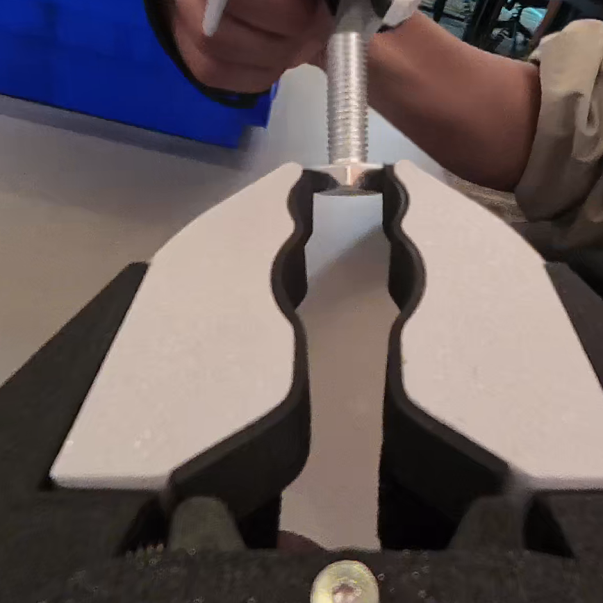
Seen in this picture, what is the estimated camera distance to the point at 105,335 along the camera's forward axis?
0.09 m

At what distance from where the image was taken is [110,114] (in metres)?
0.41

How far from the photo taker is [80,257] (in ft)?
0.99

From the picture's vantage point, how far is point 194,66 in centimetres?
22.0

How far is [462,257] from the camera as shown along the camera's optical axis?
0.09 meters

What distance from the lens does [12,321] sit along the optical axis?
0.26m

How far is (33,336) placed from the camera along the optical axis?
0.26 meters

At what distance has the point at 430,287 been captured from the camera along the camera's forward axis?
0.09m

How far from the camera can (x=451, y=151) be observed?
1.154 ft

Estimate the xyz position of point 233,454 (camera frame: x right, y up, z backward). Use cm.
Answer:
(-0.7, -1.7, -7.1)
